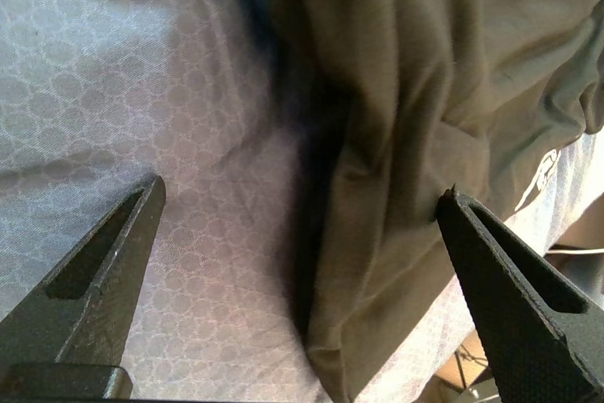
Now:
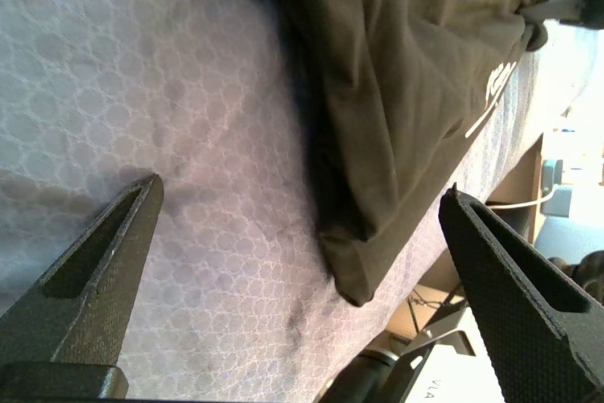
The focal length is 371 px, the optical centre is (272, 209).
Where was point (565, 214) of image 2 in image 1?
out of view
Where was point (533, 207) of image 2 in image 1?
out of view
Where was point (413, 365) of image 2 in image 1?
out of view
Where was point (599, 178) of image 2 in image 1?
out of view
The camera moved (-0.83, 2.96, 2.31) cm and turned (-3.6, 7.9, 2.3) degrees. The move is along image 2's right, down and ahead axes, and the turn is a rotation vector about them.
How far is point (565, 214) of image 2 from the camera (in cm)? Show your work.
Match in image 1: out of view, so can't triangulate
Estimated depth ~ 113.7 cm
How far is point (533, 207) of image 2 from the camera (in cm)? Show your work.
Match in image 1: out of view, so can't triangulate
Estimated depth ~ 115.4 cm
